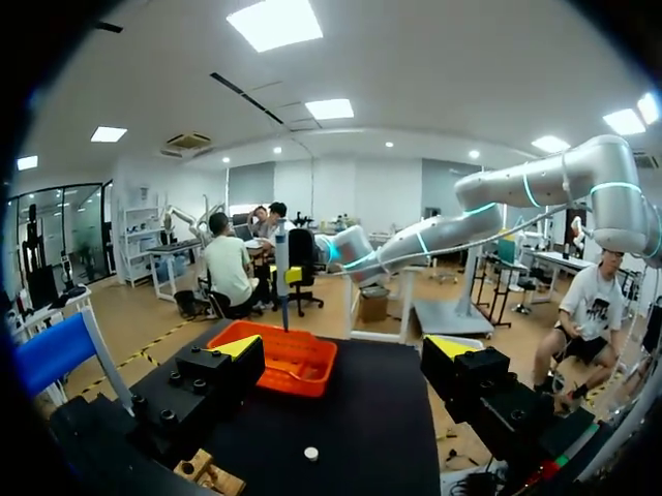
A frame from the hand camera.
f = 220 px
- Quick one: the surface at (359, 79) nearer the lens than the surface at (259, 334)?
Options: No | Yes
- No
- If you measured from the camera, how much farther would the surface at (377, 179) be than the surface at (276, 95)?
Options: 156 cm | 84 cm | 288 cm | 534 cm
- 288 cm
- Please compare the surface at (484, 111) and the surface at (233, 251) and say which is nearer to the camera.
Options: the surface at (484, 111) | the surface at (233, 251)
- the surface at (233, 251)
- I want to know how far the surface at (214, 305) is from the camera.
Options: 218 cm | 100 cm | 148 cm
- 148 cm
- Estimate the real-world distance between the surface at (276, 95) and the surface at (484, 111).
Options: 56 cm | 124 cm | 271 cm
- 271 cm
